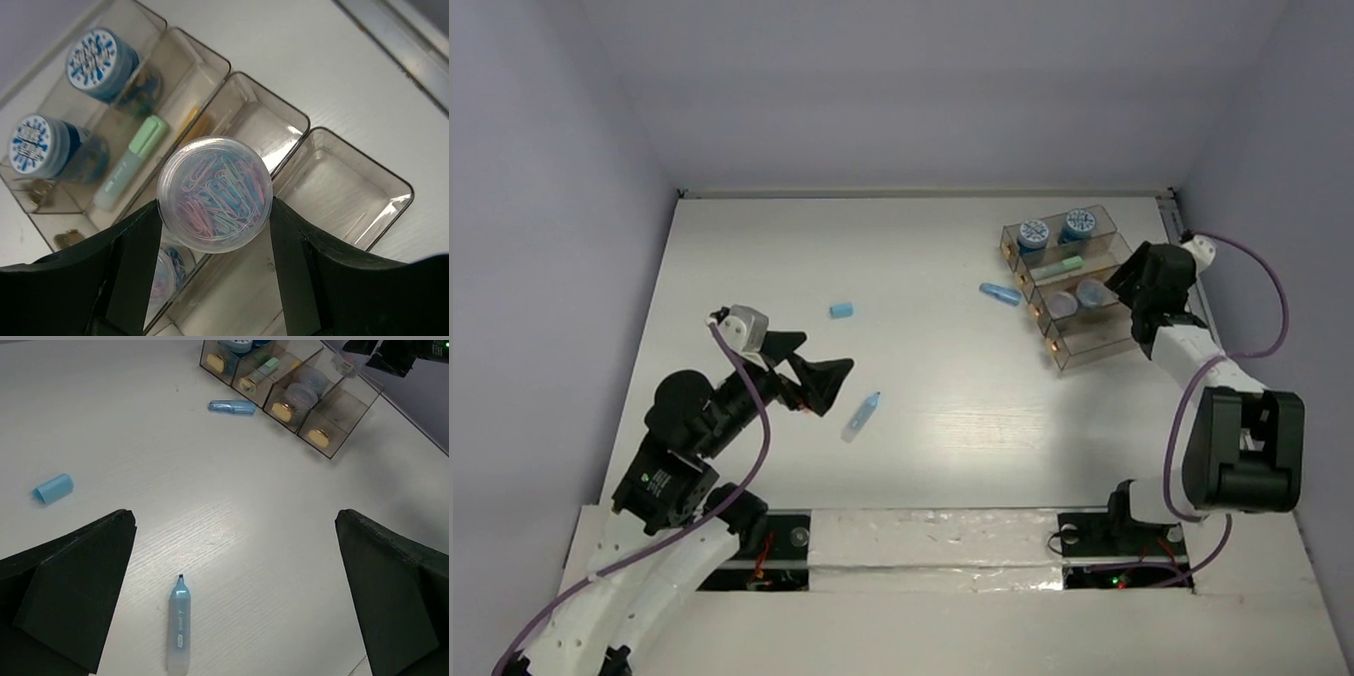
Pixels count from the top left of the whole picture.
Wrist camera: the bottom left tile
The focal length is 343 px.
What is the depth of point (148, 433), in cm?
52.6
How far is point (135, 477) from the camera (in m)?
0.473
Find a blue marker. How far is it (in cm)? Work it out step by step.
Position in the image: (177, 626)
Edges: (168, 625), (190, 626)
Size in pixels = sqrt((190 - 168)^2 + (626 - 625)^2) = 22 px
Actual size ≈ 2.4 cm
Distance from the camera = focal length * actual size / size in pixels = 343 * 2.4 / 22 = 37.4 cm
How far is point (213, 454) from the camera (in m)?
0.541
